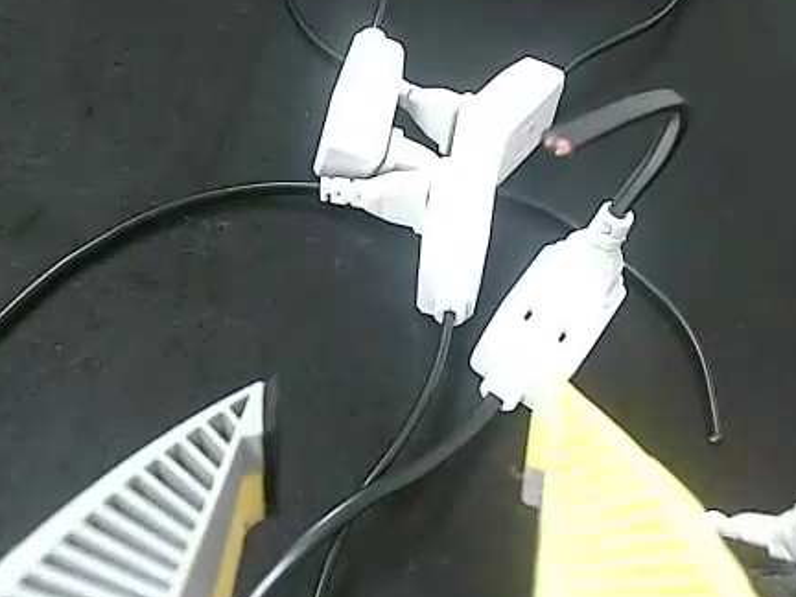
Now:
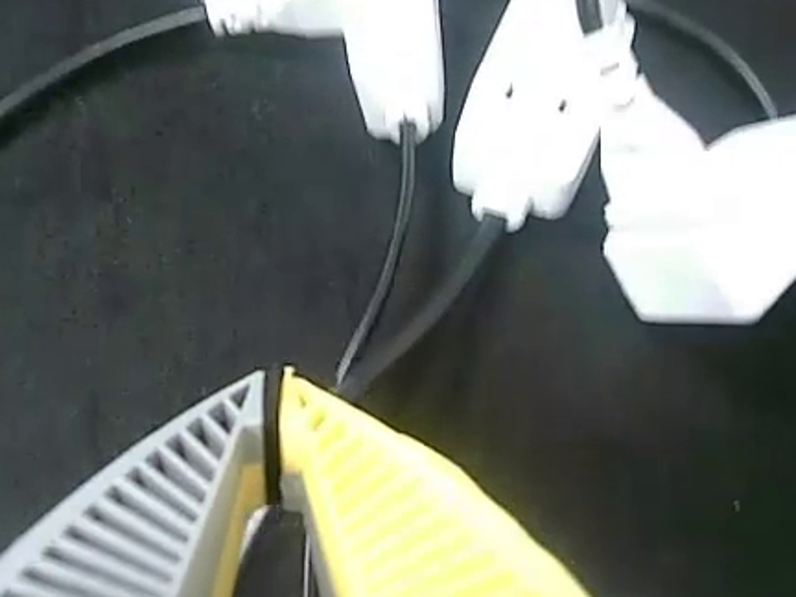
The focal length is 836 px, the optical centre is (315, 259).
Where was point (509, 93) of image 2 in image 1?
[528, 315]
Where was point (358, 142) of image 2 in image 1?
[406, 311]
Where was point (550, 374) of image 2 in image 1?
[508, 526]
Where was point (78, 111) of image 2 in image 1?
[204, 228]
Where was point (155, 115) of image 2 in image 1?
[261, 247]
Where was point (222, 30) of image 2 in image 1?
[326, 199]
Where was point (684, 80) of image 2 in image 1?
[651, 335]
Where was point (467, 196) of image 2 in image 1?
[479, 376]
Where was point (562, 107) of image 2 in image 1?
[562, 338]
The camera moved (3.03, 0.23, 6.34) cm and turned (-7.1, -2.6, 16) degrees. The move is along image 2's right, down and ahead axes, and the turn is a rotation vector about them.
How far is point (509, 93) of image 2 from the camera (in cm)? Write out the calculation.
Match in image 1: (528, 315)
Lens distortion: small
With the camera's turn undone = (528, 315) rotated by (7.1, 2.6, -16) degrees = (562, 145)
Shift in x = 562 − 509 = 53 px
Pixels from centre = 562 − 315 = 247 px
Depth = (focal length × move right − pixels from centre × move ahead) ÷ shift = (836 × 3.03 − 247 × 6.34) ÷ 53 = (2533.08 − 1565.98) ÷ 53 = 967.1 ÷ 53 = 18.2 cm
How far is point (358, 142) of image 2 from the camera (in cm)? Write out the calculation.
Match in image 1: (406, 311)
Lens distortion: small
With the camera's turn undone = (406, 311) rotated by (7.1, 2.6, -16) degrees = (441, 176)
Shift in x = 441 − 358 = 83 px
Pixels from centre = 441 − 315 = 126 px
Depth = (focal length × move right − pixels from centre × move ahead) ÷ shift = (836 × 3.03 − 126 × 6.34) ÷ 83 = (2533.08 − 798.84) ÷ 83 = 1734.24 ÷ 83 = 20.9 cm
